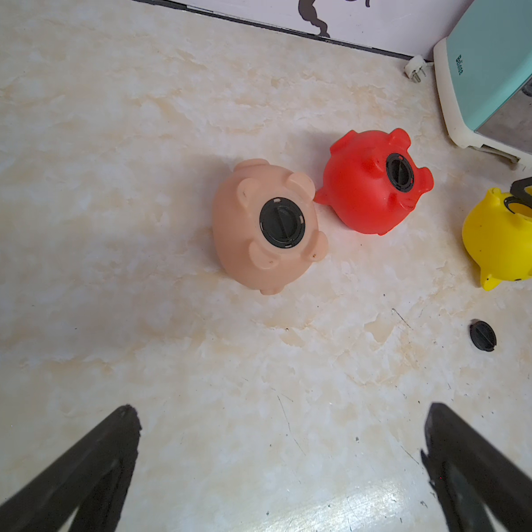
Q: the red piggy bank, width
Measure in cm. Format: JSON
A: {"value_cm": 11.5}
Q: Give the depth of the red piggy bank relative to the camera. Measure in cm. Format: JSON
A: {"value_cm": 32.0}
